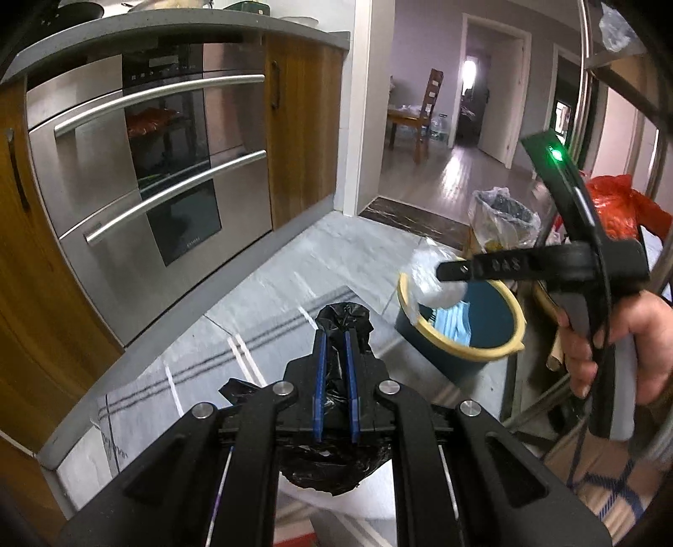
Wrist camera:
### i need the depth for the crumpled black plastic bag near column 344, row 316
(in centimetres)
14.2

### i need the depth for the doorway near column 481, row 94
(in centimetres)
280.8

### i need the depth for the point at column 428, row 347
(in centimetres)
37.1

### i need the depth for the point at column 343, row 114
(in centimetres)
89.5

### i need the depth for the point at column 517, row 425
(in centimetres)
37.1

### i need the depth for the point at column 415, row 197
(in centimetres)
139.2

